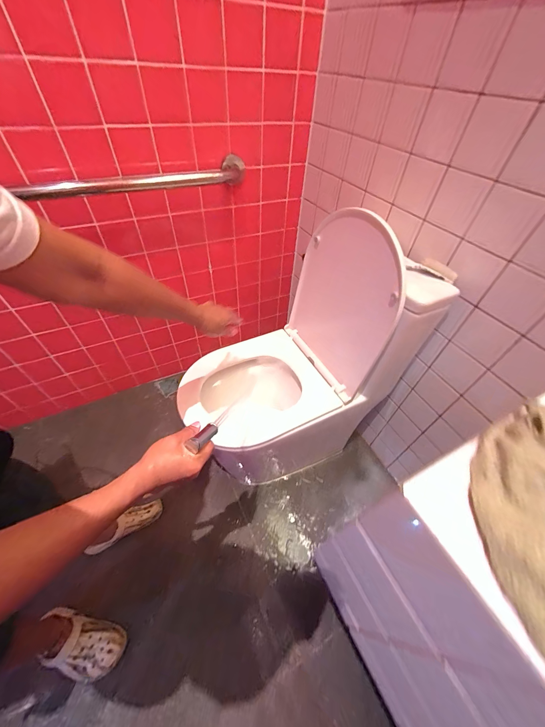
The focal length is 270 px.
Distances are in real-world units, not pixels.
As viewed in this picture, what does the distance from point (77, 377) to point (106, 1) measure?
0.98 meters

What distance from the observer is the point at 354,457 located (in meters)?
1.03

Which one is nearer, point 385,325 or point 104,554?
point 385,325

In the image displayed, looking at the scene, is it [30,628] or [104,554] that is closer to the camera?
[30,628]

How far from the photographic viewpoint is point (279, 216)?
0.92m

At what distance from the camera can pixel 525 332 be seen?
1.621 feet

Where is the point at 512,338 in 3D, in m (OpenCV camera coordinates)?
(0.466, -0.049, 0.516)

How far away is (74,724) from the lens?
58.7cm

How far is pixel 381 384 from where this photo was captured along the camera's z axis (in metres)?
0.88

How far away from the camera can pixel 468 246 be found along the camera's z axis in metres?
0.53

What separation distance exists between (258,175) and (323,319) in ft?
1.57

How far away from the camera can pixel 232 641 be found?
2.374 ft

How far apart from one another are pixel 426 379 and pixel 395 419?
0.683ft

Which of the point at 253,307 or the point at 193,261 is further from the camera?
the point at 253,307

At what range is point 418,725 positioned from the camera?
0.959ft

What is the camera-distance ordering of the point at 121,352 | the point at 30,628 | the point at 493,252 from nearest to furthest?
the point at 493,252
the point at 30,628
the point at 121,352

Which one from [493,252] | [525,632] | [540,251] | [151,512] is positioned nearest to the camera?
[525,632]

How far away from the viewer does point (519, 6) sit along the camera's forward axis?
1.196 ft

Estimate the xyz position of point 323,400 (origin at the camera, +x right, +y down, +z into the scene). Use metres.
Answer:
(0.151, 0.109, 0.780)

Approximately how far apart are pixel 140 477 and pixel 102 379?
2.937ft

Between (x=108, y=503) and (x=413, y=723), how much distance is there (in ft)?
1.40

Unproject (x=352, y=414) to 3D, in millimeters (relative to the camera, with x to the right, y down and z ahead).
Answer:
(298, 188, 986)

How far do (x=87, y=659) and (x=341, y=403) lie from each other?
2.810 feet
